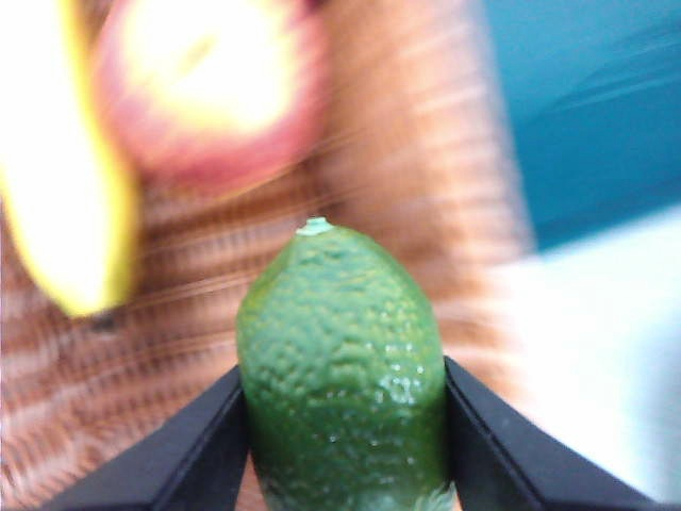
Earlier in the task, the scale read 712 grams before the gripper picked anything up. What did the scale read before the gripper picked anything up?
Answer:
712 grams
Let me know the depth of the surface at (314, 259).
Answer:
~100 mm
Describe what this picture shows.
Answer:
A gripper with dark fingers holds a green avocado-like fruit above a brown woven basket containing a yellow banana and a red and yellow round fruit.
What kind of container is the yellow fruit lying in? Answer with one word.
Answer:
Basket
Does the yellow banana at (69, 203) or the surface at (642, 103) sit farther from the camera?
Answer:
the surface at (642, 103)
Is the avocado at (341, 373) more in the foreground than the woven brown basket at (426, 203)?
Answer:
yep
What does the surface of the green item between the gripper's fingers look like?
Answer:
It is bumpy and mottled with lighter green specks.
